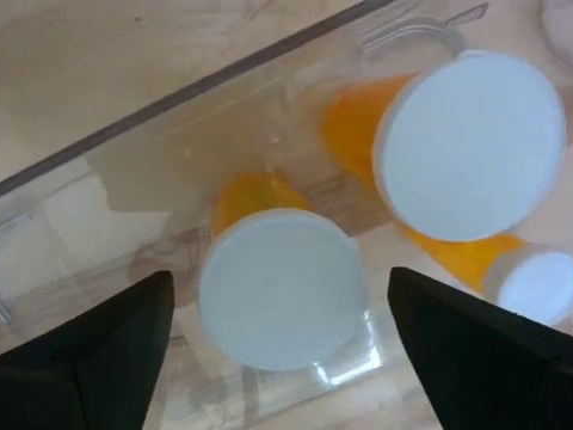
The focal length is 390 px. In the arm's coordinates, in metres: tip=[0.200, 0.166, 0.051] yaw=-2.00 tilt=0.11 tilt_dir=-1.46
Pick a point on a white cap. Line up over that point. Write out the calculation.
White cap: at (472, 136)
Going straight down, the gripper lands at: (254, 221)
Error right in the image ~ 0.043 m
Error up in the image ~ 0.041 m
Image right, in the arm's axes = (cos(yaw), sin(yaw)) = (cos(-2.00), sin(-2.00)) = (-0.416, -0.909)
Image up, in the arm's axes = (-sin(yaw), cos(yaw)) = (0.909, -0.416)
Move = error right * image right + error up * image up = 0.043 * (-0.416, -0.909) + 0.041 * (0.909, -0.416) = (0.019, -0.056) m
New position = tip + move = (0.200, 0.166) + (0.019, -0.056) = (0.219, 0.110) m
Length of the move = sqrt(0.019**2 + (-0.056)**2) = 0.059 m
Already lined up (within 0.02 m)? 0.059 >= 0.02, so no
